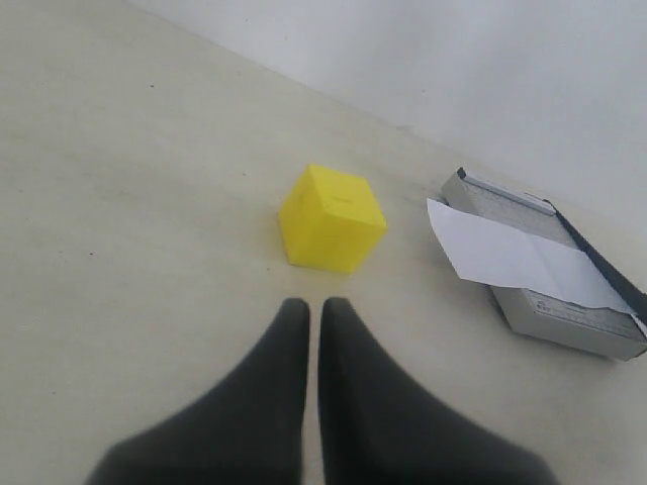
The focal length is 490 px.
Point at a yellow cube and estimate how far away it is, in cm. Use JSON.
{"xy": [331, 218], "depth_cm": 36.5}
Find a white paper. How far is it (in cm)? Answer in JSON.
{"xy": [521, 258], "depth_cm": 53.2}
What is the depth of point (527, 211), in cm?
63.9
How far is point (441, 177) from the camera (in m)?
0.679
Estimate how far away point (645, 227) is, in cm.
92.9
